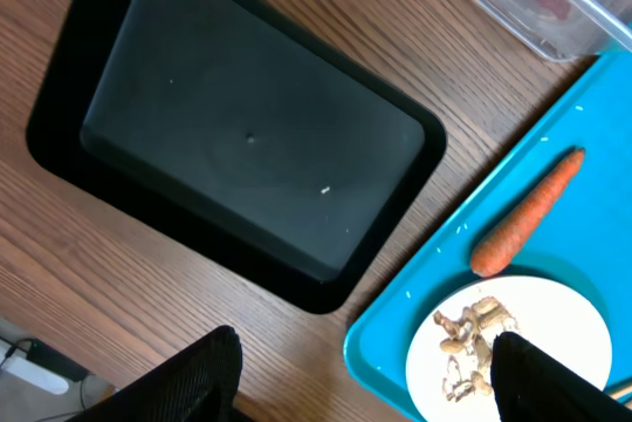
Q: Please report the left/right offset of the carrot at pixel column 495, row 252 from the gripper.
1) left by 4.1 inches
2) right by 4.1 inches
A: 2
Q: Left/right offset of the black tray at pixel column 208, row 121 with respect to the end effector?
1) right by 5.1 inches
2) left by 5.1 inches
A: 2
Q: From the hand camera, give the black tray's vertical offset from the gripper centerline.
A: up by 0.1 inches
